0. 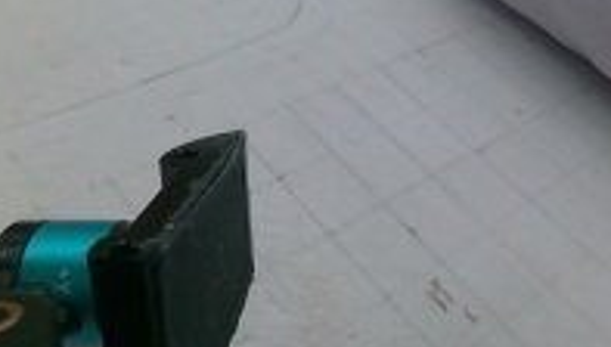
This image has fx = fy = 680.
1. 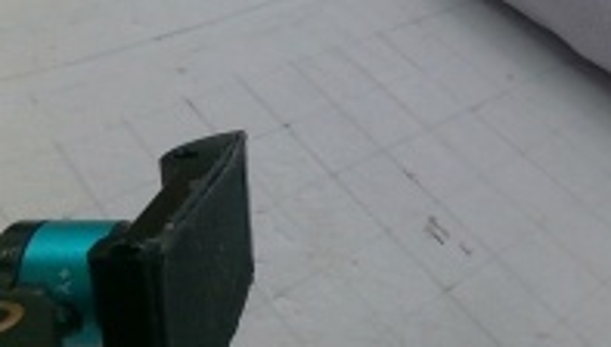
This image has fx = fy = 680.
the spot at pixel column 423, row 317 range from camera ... 16.6 cm
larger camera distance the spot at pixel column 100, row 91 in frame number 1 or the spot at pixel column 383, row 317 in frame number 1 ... The spot at pixel column 100, row 91 in frame number 1
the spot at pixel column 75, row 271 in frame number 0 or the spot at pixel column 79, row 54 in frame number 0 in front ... The spot at pixel column 75, row 271 in frame number 0
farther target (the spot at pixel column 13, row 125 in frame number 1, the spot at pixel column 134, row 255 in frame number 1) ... The spot at pixel column 13, row 125 in frame number 1
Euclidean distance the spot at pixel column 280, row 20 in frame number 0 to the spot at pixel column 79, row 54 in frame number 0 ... 7.0 cm
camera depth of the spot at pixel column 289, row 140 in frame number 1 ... 20.4 cm
